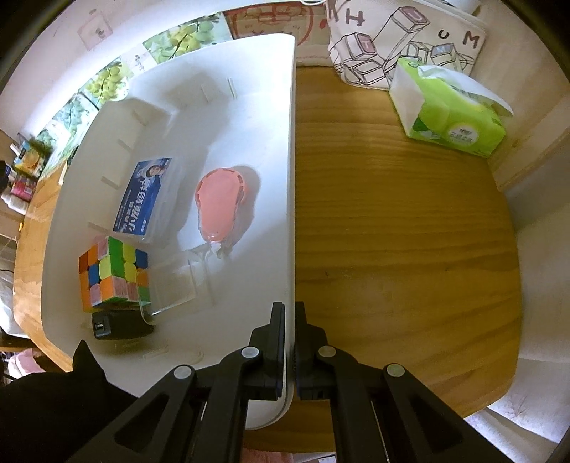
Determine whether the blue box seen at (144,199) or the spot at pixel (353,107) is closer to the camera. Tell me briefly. I'd say the blue box seen at (144,199).
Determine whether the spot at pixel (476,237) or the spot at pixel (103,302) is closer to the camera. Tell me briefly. I'd say the spot at pixel (103,302).
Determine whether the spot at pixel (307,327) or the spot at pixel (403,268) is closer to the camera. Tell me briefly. I'd say the spot at pixel (307,327).
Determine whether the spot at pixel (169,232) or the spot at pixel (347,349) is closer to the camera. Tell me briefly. I'd say the spot at pixel (347,349).
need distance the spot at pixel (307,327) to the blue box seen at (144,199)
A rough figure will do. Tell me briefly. ~183 millimeters
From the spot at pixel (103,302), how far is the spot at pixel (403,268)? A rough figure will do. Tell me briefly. 259 millimeters or so.
